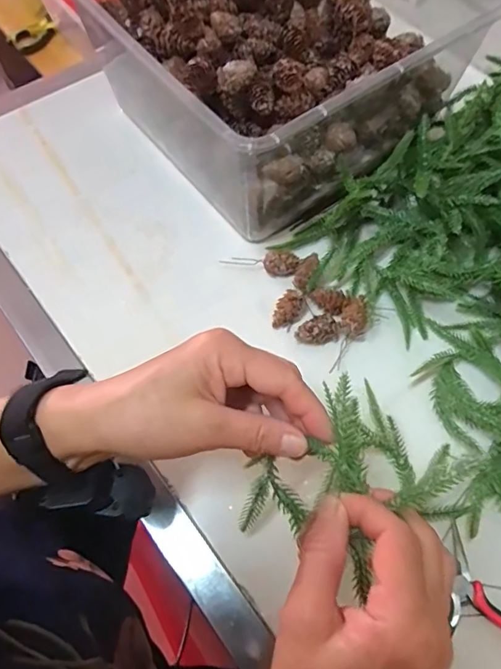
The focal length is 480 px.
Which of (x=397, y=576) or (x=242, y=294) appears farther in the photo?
(x=242, y=294)

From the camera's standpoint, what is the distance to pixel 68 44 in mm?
1007

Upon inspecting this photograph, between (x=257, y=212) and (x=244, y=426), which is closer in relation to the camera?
(x=244, y=426)

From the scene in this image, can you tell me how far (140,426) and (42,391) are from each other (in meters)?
0.062

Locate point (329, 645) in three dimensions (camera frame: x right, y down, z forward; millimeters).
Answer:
(34, 133, 204)

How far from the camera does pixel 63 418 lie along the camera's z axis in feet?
0.835

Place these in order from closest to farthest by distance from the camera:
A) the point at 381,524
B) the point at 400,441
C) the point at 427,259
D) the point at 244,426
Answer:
the point at 381,524, the point at 244,426, the point at 400,441, the point at 427,259

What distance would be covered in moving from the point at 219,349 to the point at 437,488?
0.434 feet

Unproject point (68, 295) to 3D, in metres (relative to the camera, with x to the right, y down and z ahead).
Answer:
(-0.168, -0.036, 0.455)

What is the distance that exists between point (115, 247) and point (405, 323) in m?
0.277

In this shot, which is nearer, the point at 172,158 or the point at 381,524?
the point at 381,524

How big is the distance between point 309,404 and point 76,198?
34.4 cm

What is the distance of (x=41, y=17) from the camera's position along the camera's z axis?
101.2cm

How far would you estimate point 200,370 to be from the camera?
0.254m

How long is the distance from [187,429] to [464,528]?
235 millimetres

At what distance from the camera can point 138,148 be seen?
545mm

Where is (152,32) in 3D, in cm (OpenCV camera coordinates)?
(-8.8, -27.3, 44.4)

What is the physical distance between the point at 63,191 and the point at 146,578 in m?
0.585

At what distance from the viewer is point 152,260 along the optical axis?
0.460m

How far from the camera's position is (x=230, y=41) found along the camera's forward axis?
441 millimetres

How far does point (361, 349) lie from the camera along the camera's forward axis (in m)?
0.416

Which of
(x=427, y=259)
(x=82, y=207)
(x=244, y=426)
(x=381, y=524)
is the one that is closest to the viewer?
(x=381, y=524)

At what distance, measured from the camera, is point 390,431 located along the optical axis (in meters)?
0.352
